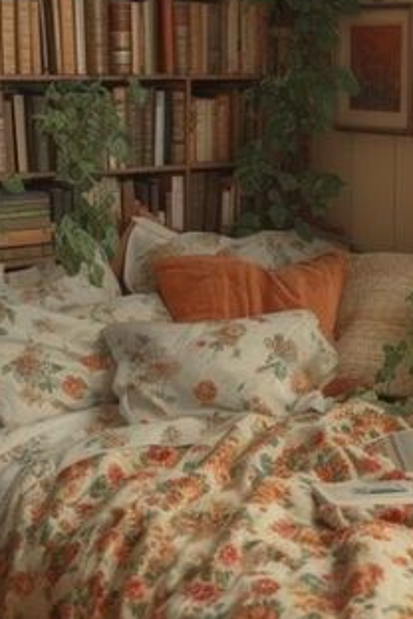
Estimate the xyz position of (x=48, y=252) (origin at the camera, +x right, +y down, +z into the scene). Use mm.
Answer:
(-455, -166, 3622)

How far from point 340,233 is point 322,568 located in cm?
190

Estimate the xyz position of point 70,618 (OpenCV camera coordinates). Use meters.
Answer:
(-0.25, 0.58, 2.40)

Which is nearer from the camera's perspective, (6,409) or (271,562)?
(271,562)

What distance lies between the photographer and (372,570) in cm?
220

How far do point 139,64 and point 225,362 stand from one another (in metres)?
1.09

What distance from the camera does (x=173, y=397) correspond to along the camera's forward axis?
3.11 meters

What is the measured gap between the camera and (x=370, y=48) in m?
3.85

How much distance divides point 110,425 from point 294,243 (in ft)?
3.31

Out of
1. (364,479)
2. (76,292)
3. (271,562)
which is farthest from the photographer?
(76,292)

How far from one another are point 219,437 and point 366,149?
1.39 m

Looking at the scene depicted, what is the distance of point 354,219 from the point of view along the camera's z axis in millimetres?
4042

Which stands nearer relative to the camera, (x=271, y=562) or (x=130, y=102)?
(x=271, y=562)

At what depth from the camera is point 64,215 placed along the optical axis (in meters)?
3.59

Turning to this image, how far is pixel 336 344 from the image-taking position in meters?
3.44

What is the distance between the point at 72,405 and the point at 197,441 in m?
0.35

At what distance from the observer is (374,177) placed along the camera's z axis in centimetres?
395

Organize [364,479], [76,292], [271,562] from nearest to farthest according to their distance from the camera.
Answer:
[271,562] → [364,479] → [76,292]

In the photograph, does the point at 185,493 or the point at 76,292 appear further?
the point at 76,292

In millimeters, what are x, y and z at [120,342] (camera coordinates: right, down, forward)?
(-219, 82, 3201)

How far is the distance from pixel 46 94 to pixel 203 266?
667 millimetres

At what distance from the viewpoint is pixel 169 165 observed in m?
3.84

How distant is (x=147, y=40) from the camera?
147 inches
